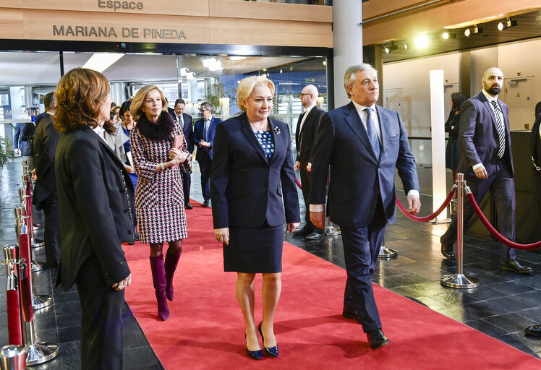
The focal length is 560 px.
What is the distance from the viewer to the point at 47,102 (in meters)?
5.92

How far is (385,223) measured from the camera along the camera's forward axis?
154 inches

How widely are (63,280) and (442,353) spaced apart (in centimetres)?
241

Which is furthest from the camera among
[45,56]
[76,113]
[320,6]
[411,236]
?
[320,6]

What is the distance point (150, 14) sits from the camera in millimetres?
10570

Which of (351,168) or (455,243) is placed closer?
(351,168)

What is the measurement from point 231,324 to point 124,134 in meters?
3.41

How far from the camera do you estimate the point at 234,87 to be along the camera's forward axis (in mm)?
12023

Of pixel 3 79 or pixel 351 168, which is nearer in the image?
pixel 351 168

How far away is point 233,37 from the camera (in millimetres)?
11359

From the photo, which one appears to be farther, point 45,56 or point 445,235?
point 45,56

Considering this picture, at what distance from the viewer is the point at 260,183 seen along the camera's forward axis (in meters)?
3.58

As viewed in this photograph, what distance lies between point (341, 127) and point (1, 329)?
308 centimetres

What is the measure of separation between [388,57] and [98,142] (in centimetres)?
1522

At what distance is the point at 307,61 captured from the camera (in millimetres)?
12383

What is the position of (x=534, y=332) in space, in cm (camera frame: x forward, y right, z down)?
(394, 184, 103)

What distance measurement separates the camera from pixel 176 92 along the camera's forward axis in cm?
1192

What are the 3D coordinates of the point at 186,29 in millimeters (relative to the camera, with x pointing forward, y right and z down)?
(10922, -1620, -3022)

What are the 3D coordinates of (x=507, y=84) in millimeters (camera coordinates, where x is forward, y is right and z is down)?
(14539, 6114, -2586)

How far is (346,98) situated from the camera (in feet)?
39.5

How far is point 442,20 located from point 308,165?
437 cm

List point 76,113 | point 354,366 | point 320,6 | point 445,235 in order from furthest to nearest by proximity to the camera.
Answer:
point 320,6
point 445,235
point 354,366
point 76,113

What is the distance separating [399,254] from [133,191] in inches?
164
